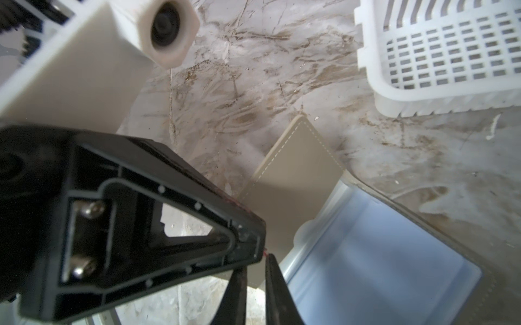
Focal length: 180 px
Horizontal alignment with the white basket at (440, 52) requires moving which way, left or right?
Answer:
That's right.
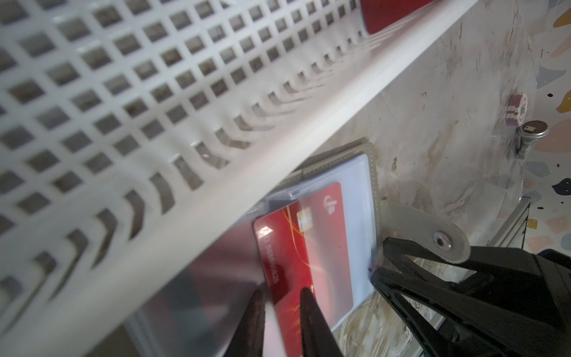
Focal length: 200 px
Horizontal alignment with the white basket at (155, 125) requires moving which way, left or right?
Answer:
That's left.
